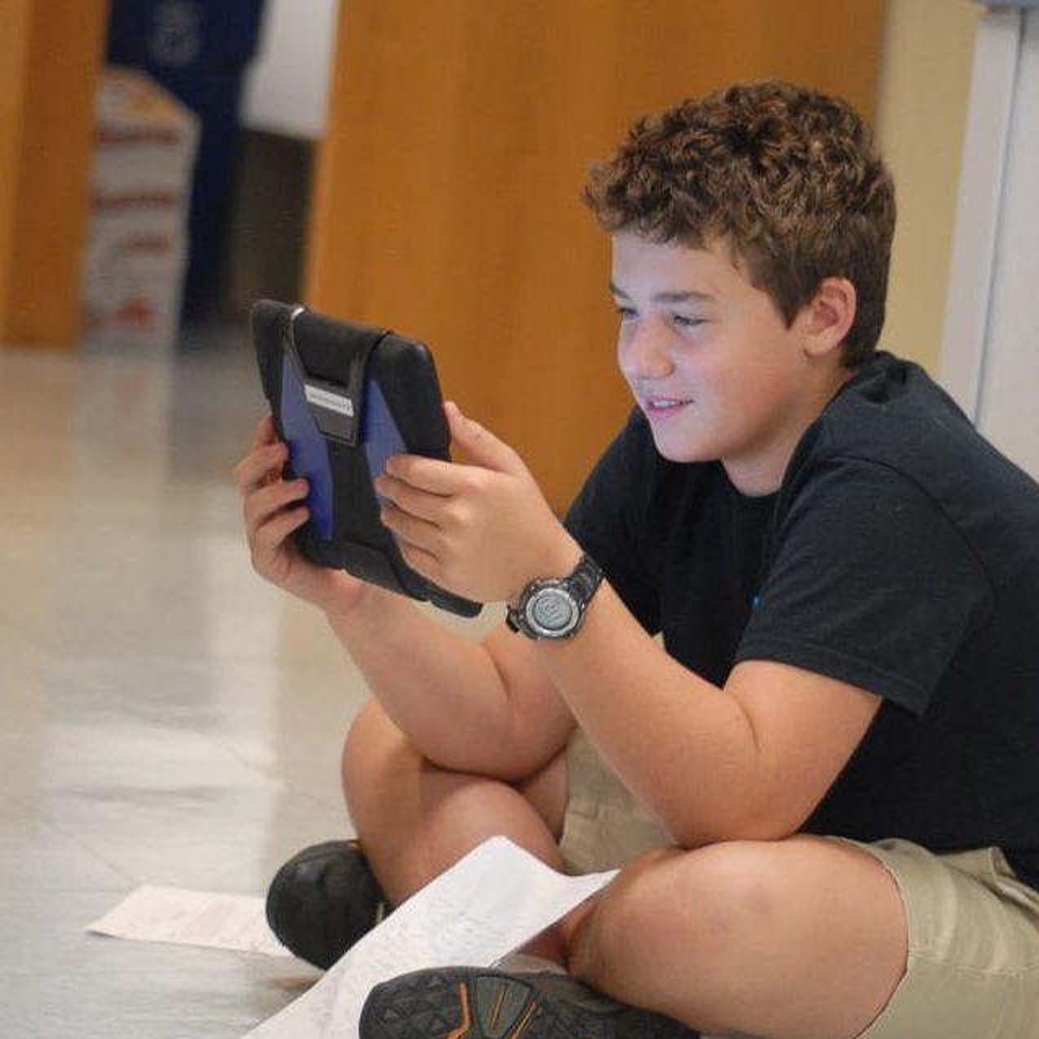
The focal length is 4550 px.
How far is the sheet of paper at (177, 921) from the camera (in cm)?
375.9
